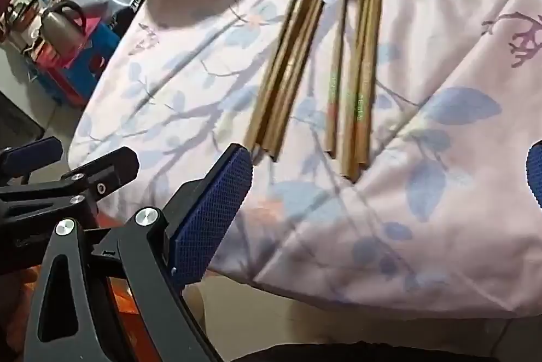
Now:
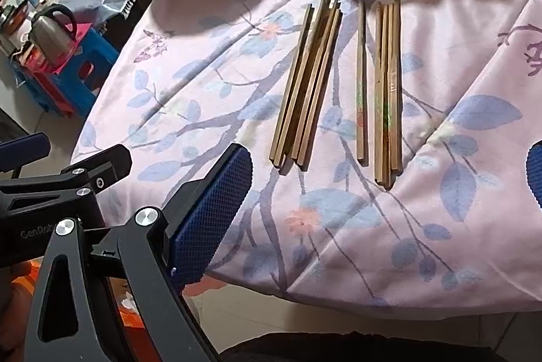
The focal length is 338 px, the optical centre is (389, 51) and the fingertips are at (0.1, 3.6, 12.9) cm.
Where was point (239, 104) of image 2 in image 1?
[220, 95]
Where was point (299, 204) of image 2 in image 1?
[266, 194]
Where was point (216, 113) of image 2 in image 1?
[199, 103]
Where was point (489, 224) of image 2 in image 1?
[455, 227]
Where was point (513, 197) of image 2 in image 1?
[485, 199]
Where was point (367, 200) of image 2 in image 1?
[332, 194]
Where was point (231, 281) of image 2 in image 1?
[209, 270]
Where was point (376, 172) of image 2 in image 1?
[343, 166]
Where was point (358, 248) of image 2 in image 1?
[319, 243]
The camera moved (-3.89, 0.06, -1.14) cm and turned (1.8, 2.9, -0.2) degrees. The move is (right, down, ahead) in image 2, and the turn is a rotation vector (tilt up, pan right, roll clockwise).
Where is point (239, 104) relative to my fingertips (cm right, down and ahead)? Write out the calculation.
Same point in image 1: (220, 95)
Lens distortion: too large to triangulate
Depth ≈ 32.3 cm
Right of the camera ≈ -15.6 cm
Down from the camera ≈ 5.6 cm
From the fingertips = (right, down, depth) − fingertips = (-15.6, 5.6, 32.3) − (0.1, 3.6, 12.9) = (-15.7, 2.0, 19.4) cm
Would the fingertips close on that exact spot? no
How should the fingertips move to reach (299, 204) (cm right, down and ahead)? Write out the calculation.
Same point in image 1: (266, 194)
Lens distortion: too large to triangulate
Depth ≈ 24.5 cm
Right of the camera ≈ -7.3 cm
Down from the camera ≈ 12.3 cm
From the fingertips = (right, down, depth) − fingertips = (-7.3, 12.3, 24.5) − (0.1, 3.6, 12.9) = (-7.4, 8.7, 11.6) cm
Would the fingertips close on that exact spot? no
